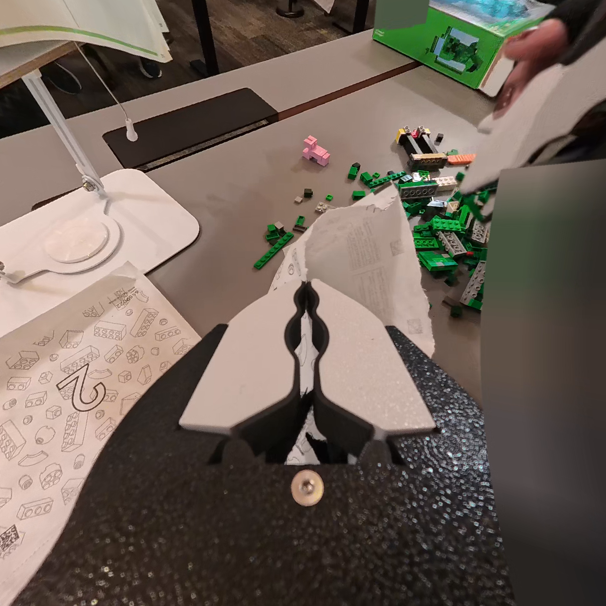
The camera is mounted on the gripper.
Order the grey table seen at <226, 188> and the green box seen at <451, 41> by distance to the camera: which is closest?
the grey table
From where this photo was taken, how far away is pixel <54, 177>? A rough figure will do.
356 millimetres
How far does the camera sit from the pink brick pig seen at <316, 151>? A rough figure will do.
382 millimetres
